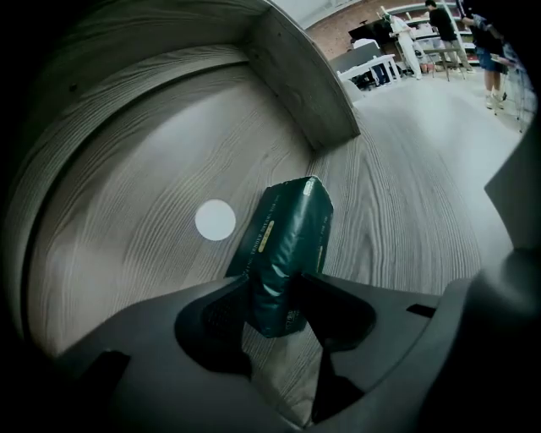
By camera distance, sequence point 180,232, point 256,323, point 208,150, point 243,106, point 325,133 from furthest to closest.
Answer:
point 325,133, point 243,106, point 208,150, point 180,232, point 256,323

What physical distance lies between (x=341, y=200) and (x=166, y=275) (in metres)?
0.250

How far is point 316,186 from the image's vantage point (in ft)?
0.404

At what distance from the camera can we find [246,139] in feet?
0.592

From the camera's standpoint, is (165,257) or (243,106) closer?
(165,257)

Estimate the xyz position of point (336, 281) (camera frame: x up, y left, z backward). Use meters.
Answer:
(-0.040, -0.038, -0.066)

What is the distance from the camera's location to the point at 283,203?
0.122 metres

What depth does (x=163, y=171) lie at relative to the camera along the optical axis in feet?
0.348

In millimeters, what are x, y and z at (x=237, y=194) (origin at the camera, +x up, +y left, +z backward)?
(26, 47, -167)

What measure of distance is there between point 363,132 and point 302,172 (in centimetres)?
18.0

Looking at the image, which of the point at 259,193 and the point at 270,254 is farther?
the point at 259,193

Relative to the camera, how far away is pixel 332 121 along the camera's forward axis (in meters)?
0.239

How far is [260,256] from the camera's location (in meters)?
0.107

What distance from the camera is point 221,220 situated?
15.0 cm

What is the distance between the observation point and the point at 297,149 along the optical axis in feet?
0.893

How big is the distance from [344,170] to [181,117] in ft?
0.881

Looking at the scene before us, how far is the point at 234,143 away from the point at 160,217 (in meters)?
0.136

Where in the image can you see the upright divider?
(304, 81)
